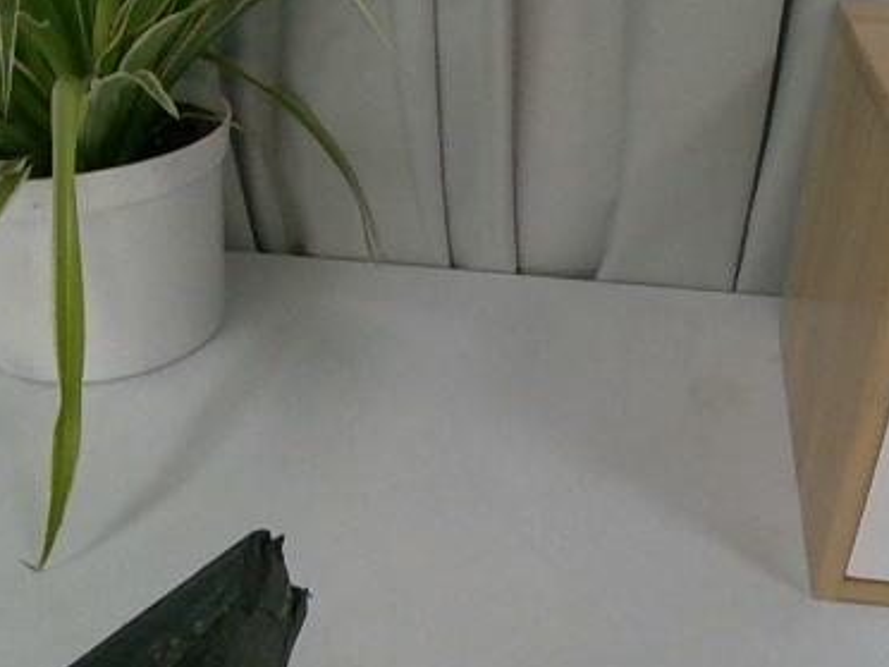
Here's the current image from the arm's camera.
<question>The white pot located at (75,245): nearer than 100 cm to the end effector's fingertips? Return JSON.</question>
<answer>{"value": true}</answer>
